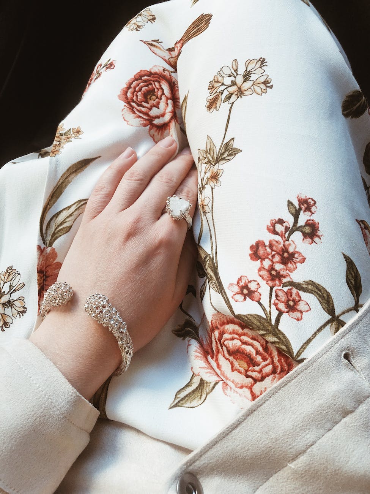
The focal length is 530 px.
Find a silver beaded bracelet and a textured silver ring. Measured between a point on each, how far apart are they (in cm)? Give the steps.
Silver beaded bracelet: pixel (95, 312), depth: about 30.4 cm
Textured silver ring: pixel (179, 209), depth: about 33.6 cm
Offset across the image: about 7.7 cm
Depth offset = 33.6 - 30.4 = 3.2 cm
Distance = sqrt(offset across the image^2 + depth offset^2) = sqrt(7.7^2 + 3.2^2) = 8.3 cm
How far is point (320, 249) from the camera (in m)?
0.283
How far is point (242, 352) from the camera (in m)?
0.295
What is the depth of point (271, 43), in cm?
32.1
